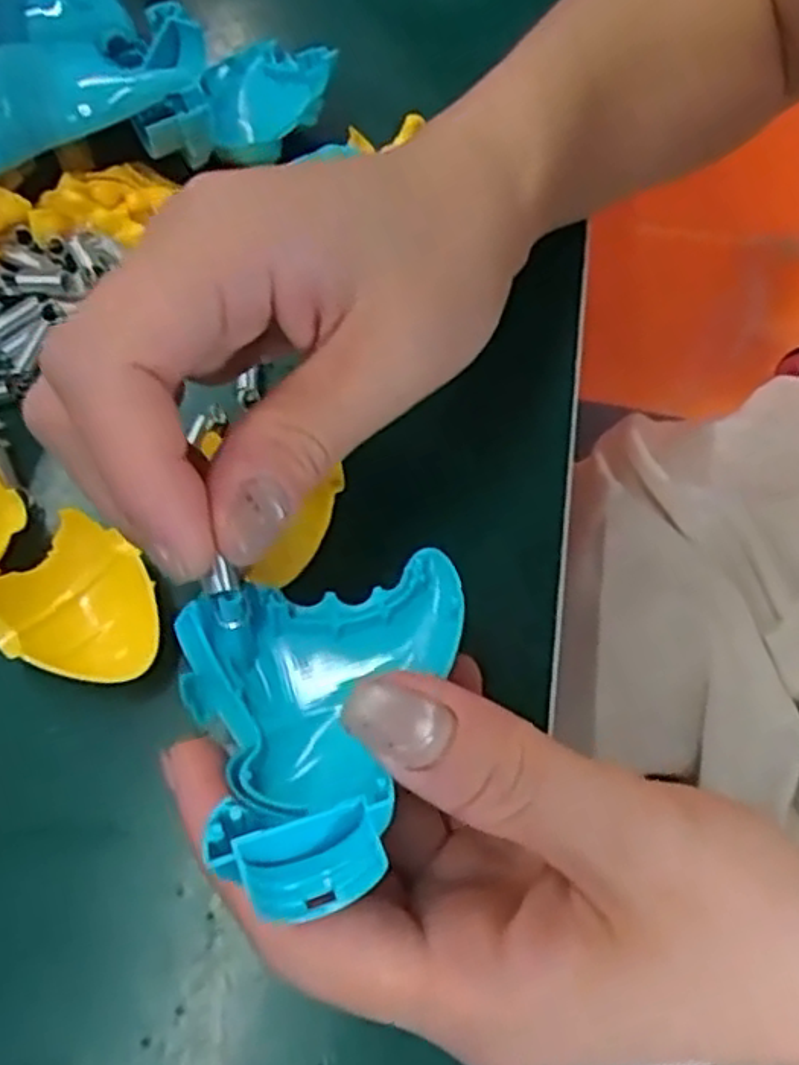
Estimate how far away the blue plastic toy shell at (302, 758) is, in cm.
16.9
